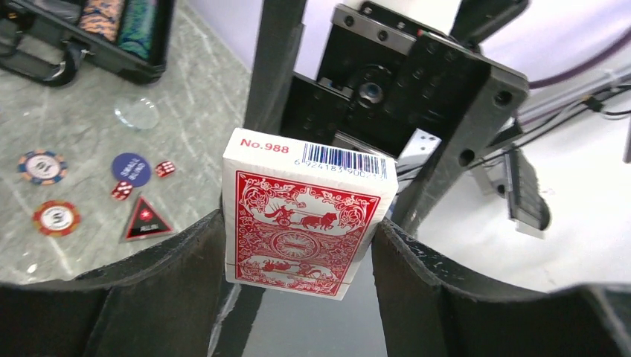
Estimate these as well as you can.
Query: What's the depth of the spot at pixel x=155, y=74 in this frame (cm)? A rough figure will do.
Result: The depth is 45 centimetres.
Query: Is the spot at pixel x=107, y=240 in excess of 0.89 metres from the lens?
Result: No.
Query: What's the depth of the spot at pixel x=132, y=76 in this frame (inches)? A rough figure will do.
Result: Roughly 18 inches.
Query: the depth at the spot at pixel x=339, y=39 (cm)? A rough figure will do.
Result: Somewhere near 19 centimetres.
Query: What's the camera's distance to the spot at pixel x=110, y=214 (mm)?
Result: The spot at pixel x=110, y=214 sits about 378 millimetres away.
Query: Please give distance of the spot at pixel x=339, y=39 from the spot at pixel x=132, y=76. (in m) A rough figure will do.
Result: ~0.39 metres
